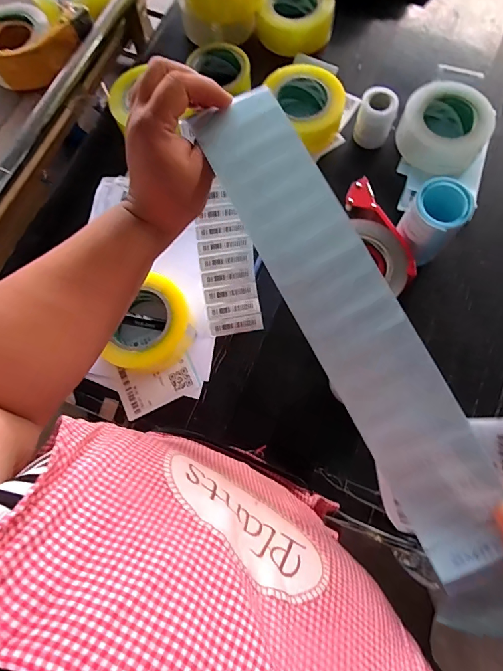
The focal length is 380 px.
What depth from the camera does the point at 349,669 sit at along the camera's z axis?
21.6 cm

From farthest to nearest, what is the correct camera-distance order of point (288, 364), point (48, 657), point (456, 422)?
point (288, 364) → point (456, 422) → point (48, 657)

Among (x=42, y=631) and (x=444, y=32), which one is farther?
(x=444, y=32)

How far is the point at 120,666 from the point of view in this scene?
0.157m

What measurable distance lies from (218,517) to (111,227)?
0.233 m

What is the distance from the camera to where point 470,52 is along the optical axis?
61.4 cm

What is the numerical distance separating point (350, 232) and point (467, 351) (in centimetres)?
30.5

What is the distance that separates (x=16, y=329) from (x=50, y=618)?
209mm

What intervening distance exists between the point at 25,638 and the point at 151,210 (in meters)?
0.270

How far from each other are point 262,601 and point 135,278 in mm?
257

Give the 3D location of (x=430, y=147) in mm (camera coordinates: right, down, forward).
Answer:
(259, -272, 541)

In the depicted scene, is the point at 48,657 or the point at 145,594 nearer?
the point at 48,657

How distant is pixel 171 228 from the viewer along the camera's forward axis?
0.323 m

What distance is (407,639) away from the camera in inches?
10.29

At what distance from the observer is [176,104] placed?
11.23 inches

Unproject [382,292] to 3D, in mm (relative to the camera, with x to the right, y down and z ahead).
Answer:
(97, -32, 282)

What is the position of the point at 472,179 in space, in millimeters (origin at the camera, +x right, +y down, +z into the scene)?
(322, -227, 545)

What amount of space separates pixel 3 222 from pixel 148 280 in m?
0.263

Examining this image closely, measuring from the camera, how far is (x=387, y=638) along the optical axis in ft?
0.815

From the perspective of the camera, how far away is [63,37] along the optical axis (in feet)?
1.861

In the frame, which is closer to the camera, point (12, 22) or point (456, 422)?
point (456, 422)

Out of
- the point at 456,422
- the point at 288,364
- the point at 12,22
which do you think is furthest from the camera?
the point at 12,22

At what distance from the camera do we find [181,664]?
0.166m
